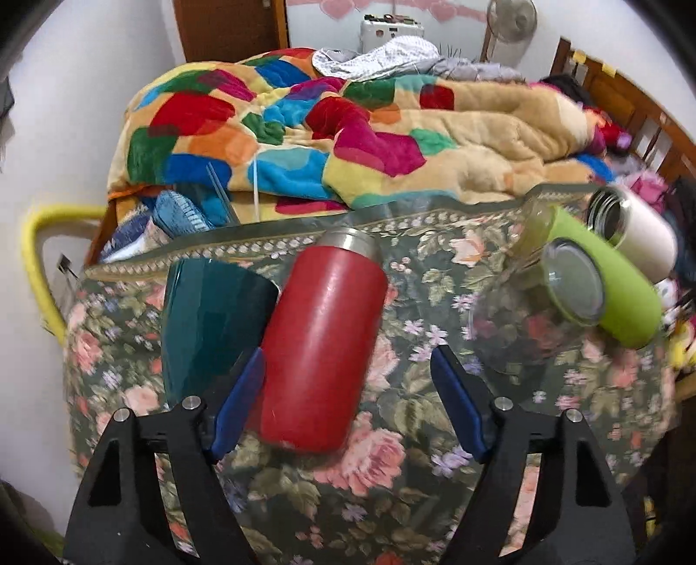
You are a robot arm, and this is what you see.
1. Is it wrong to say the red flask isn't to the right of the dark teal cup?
yes
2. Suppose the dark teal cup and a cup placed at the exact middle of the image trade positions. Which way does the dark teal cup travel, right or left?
right
